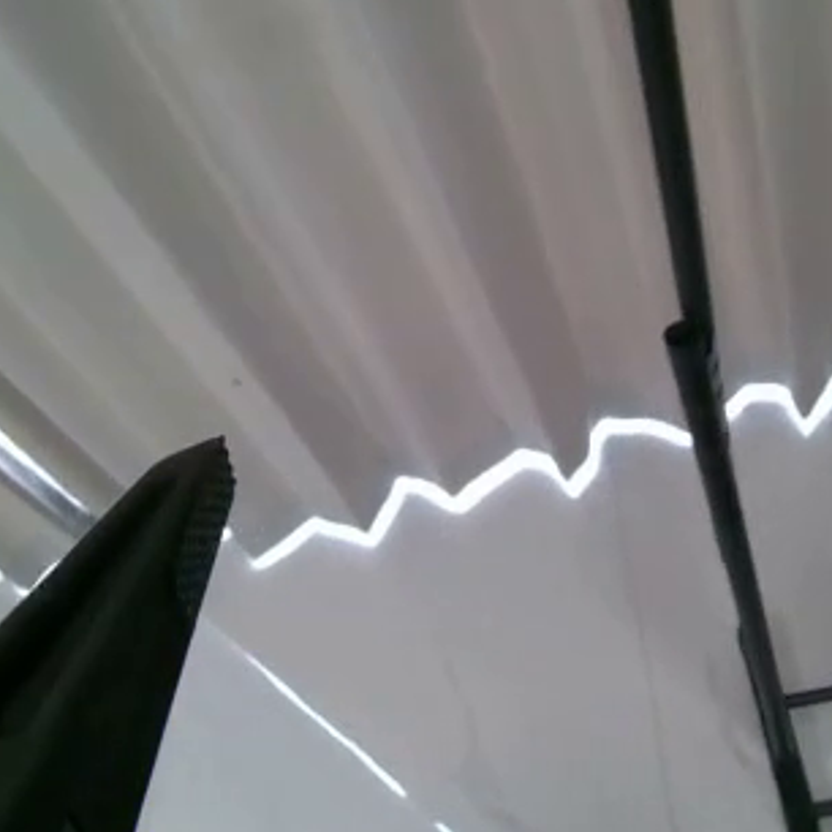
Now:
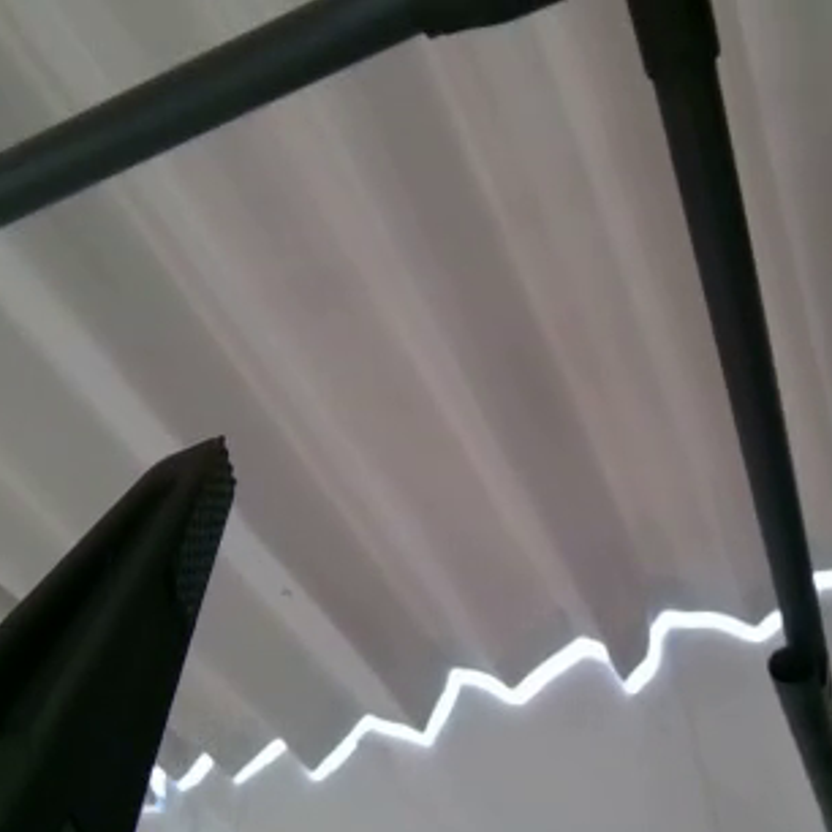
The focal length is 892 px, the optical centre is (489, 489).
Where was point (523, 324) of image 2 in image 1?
[476, 114]
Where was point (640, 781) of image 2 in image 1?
[571, 571]
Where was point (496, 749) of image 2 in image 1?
[438, 550]
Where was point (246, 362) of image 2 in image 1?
[201, 140]
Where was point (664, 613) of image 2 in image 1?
[604, 420]
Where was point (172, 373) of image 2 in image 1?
[128, 147]
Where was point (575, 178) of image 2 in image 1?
out of view
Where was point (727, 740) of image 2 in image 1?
[652, 536]
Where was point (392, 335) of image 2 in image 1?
[347, 118]
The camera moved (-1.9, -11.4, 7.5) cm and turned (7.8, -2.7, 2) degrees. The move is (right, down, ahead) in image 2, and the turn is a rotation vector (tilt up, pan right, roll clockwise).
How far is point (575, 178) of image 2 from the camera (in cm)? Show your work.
Same point in image 1: out of view, so can't triangulate
Estimated depth ≈ 97.4 cm
